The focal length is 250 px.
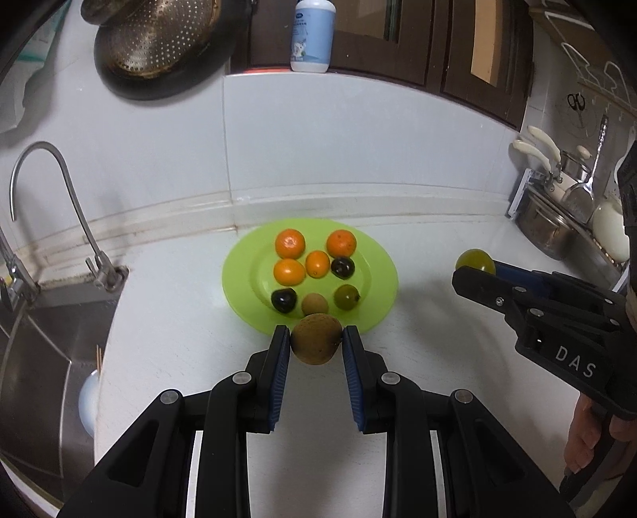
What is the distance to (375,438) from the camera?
0.574ft

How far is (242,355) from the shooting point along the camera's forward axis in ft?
0.75

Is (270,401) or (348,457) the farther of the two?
(348,457)

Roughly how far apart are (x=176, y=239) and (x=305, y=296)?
259 mm

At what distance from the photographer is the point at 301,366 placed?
0.23m

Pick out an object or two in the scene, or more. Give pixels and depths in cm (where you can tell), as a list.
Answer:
- sink (44, 359)
- brown fruit (317, 339): 11.0 cm
- counter (179, 339): 23.3 cm
- green plate (382, 279): 30.2 cm

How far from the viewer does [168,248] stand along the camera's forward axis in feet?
1.13

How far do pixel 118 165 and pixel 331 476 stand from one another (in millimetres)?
475

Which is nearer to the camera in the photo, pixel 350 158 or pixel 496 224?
pixel 350 158

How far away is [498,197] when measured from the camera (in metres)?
0.51

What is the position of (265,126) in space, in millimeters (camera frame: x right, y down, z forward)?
(-72, -207, 303)

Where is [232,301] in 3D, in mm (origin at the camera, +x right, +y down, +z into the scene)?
(-91, 34, 254)

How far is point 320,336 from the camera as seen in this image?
110 millimetres

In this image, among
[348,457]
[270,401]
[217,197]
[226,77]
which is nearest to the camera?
[270,401]

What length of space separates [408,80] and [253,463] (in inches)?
23.62

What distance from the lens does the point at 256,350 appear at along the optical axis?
235mm

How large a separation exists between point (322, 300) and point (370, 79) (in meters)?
0.33

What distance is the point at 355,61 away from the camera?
0.30 m
